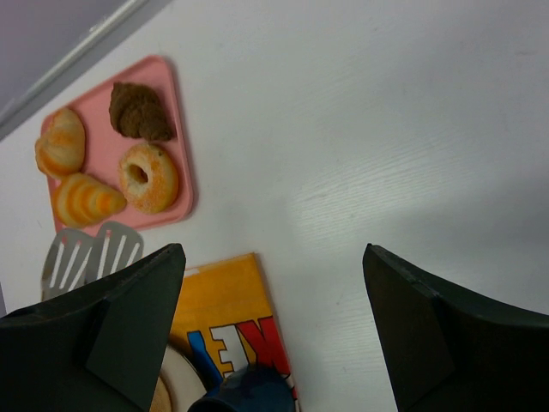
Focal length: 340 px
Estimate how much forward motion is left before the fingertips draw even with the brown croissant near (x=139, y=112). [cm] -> 27.2
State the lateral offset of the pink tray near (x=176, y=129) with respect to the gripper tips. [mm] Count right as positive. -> -123
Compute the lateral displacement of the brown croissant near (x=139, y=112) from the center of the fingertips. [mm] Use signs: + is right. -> -163
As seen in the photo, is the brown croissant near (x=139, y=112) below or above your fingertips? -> above
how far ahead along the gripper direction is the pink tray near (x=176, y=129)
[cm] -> 27.2
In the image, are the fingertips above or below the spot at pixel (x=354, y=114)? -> below
